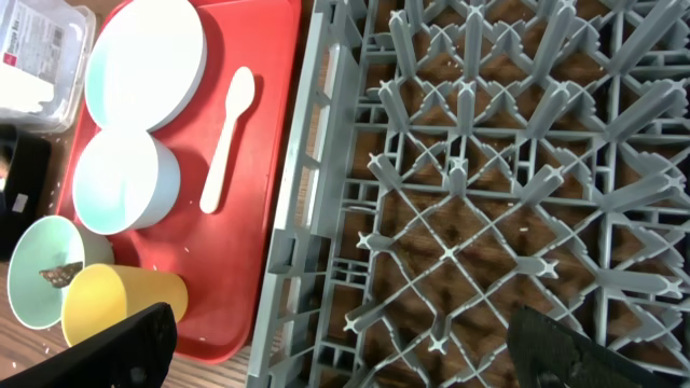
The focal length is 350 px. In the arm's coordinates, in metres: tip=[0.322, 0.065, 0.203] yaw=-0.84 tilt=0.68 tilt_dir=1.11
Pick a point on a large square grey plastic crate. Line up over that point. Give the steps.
Large square grey plastic crate: at (464, 194)
Going straight down, the gripper lands at: (413, 283)
Error right in the image ≈ 0.043 m
Error up in the image ≈ 0.070 m
Image right, in the arm's axes = (cos(yaw), sin(yaw)) = (cos(-0.84), sin(-0.84)) = (0.667, -0.745)
Image up, in the arm's axes = (-sin(yaw), cos(yaw)) = (0.745, 0.667)
Move = error right * image right + error up * image up = 0.043 * (0.667, -0.745) + 0.070 * (0.745, 0.667) = (0.081, 0.015) m
Goal = tip + move = (0.322, 0.065) + (0.081, 0.015) = (0.403, 0.080) m
Distance to move = sqrt(0.081^2 + 0.015^2) = 0.082 m
Lined up before moving (within 0.02 m)? 0.082 >= 0.02, so no
